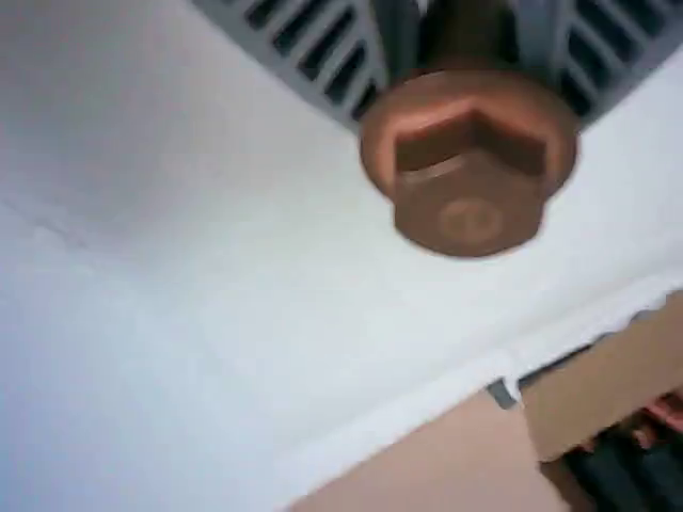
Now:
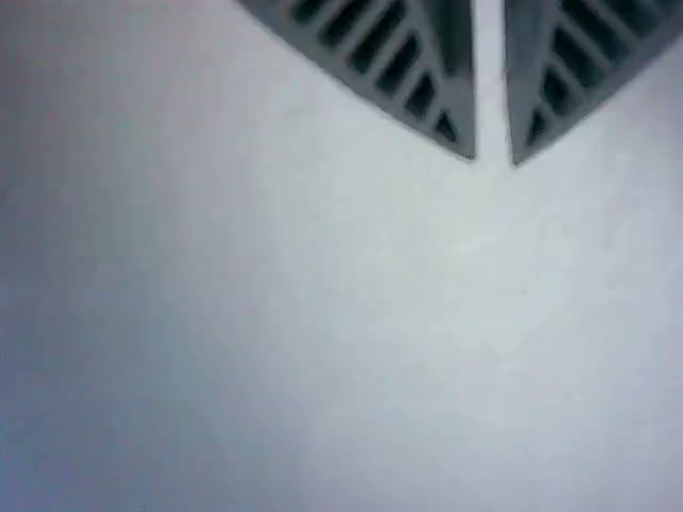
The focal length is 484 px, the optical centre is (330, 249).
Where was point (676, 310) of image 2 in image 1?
[456, 336]
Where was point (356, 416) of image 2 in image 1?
[282, 484]
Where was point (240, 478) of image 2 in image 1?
out of view
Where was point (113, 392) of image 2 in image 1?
out of view
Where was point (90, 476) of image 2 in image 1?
out of view
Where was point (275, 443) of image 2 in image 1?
out of view
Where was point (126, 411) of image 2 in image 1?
out of view
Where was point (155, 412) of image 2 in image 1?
out of view
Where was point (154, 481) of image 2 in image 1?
out of view
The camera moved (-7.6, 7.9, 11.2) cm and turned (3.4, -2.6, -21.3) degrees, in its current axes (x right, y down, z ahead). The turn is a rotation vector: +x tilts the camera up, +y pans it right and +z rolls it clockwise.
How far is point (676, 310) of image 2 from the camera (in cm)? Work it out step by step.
Same point in image 1: (456, 336)
Lens distortion: small
Without the rotation = (456, 336) rotated by (-3.4, 2.6, 21.3) degrees = (434, 412)
Parallax in x = 434 − 676 = -242 px
Pixels from centre = 434 − 330 = 104 px
Depth = (focal length × move right − pixels from centre × move ahead) ÷ parallax = (484 × (-7.6) − 104 × 11.2) ÷ (-242) = (-3678.4 − 1164.8) ÷ (-242) = -4843.2 ÷ (-242) = 20.0 cm
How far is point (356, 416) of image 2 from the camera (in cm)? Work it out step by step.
Same point in image 1: (282, 484)
Lens distortion: small
Without the rotation = (282, 484) rotated by (-3.4, 2.6, 21.3) degrees = (213, 487)
Parallax in x = 213 − 356 = -143 px
Pixels from centre = 213 − 330 = -117 px
Depth = (focal length × move right − pixels from centre × move ahead) ÷ parallax = (484 × (-7.6) − (-117) × 11.2) ÷ (-143) = (-3678.4 − (-1310.4)) ÷ (-143) = -2368 ÷ (-143) = 16.6 cm
